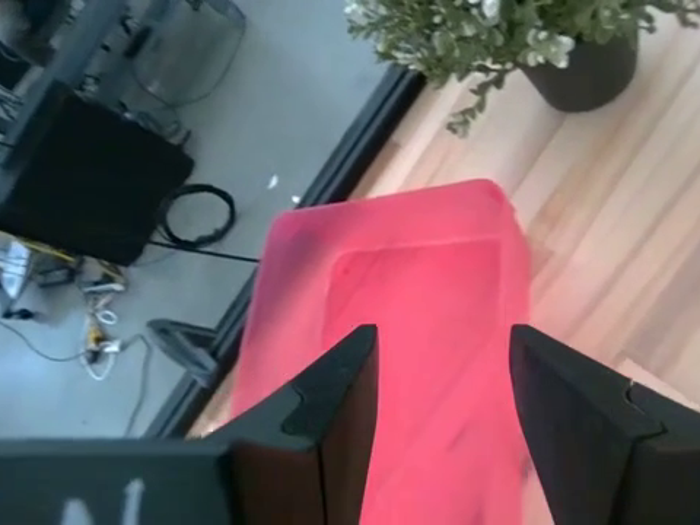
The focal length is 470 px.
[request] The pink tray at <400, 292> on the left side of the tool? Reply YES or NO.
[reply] YES
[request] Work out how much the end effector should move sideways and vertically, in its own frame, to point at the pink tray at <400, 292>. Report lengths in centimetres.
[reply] 1.3 to the left, 8.5 down
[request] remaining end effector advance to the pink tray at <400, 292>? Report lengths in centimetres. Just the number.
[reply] 23.3
